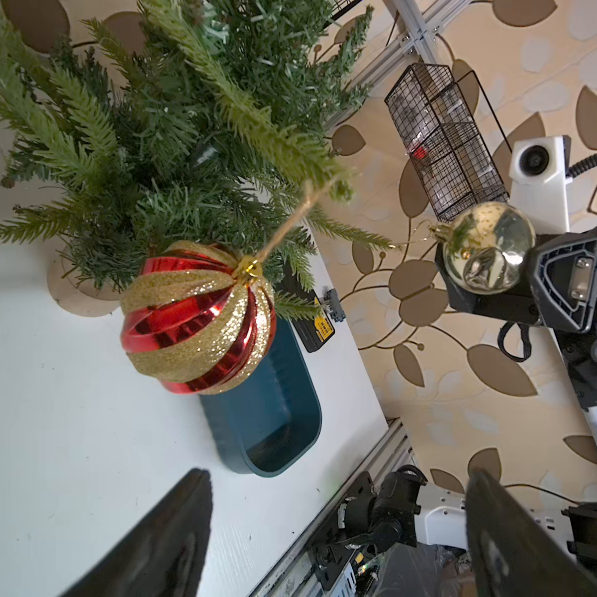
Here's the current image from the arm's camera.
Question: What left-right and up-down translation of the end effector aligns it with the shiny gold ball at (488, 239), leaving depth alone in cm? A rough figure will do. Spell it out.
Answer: ten centimetres to the right, then two centimetres up

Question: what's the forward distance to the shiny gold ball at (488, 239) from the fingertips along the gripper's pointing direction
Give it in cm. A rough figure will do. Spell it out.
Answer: fifteen centimetres

